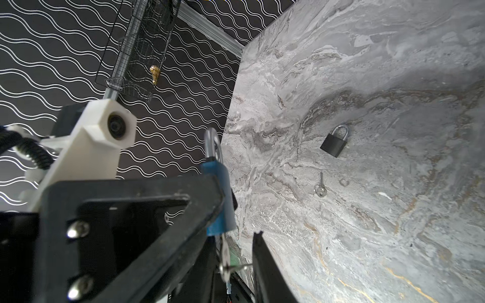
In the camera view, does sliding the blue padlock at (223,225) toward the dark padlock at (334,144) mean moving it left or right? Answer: right
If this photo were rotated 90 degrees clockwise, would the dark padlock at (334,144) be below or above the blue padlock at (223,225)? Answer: below
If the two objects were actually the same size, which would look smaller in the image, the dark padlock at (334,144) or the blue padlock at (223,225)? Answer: the dark padlock
